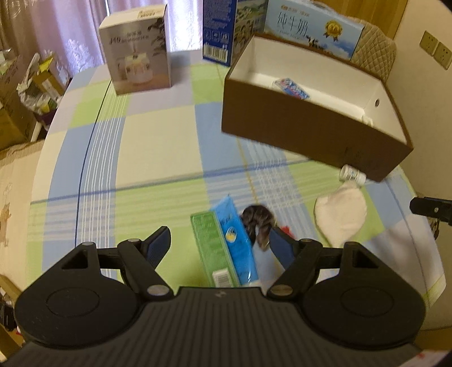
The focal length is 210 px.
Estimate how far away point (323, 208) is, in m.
0.29
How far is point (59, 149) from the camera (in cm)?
34.3
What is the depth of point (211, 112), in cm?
41.0
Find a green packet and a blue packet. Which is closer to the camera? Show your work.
Green packet: at (212, 247), depth ≈ 22.0 cm
Blue packet: at (237, 240), depth ≈ 26.0 cm
Compare the depths: 22.0 < 26.0
Answer: green packet
